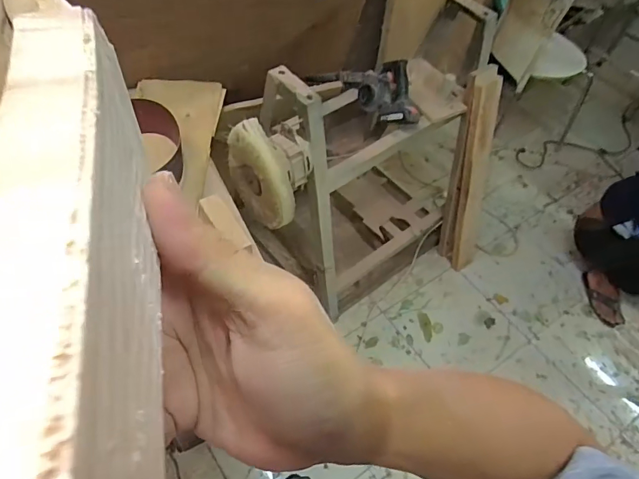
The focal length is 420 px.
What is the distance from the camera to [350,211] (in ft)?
5.692

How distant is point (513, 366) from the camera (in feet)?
5.213

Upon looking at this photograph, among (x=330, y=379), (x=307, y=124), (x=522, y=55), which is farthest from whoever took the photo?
(x=522, y=55)

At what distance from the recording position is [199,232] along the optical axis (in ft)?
0.451

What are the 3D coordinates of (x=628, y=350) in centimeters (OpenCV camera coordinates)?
(117.7, 42.9, 169.0)

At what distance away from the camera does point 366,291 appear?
5.450 feet

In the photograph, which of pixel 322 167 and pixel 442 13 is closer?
pixel 322 167

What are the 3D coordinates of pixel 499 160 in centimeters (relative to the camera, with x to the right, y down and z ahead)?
(83.4, -36.4, 207.4)

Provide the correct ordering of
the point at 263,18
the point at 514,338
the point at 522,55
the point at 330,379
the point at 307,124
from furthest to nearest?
1. the point at 522,55
2. the point at 514,338
3. the point at 263,18
4. the point at 307,124
5. the point at 330,379

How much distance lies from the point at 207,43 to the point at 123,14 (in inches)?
9.82

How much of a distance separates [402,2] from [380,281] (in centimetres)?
101.1

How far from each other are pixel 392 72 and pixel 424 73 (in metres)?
0.123

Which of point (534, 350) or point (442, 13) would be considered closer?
point (442, 13)

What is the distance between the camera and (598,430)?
4.968 ft

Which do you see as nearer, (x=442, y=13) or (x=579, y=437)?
(x=579, y=437)

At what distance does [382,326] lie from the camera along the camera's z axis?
159.5 cm

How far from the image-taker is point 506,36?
6.160 ft

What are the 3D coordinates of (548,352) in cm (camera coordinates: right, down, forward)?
(86.5, 43.4, 164.8)

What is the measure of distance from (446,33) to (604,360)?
4.382ft

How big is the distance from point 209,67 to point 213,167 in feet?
1.407

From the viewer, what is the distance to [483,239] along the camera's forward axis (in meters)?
1.853

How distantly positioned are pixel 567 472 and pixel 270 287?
0.837 feet

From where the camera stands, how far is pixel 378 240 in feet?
5.680
